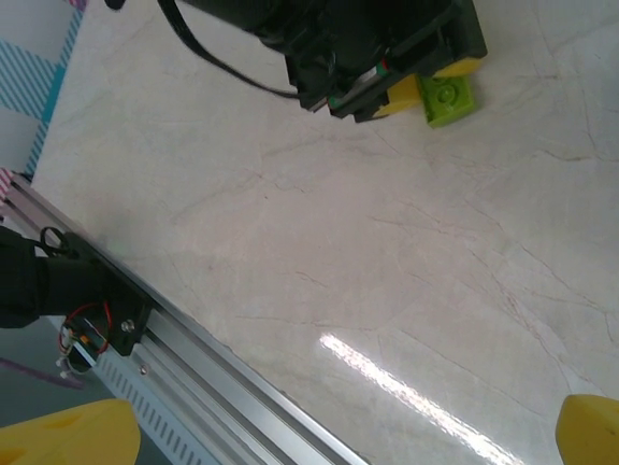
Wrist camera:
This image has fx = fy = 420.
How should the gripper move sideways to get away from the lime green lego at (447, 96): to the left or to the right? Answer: left
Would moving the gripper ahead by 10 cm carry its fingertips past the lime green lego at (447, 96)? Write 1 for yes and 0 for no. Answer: 0
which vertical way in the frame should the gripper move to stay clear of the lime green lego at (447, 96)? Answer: down
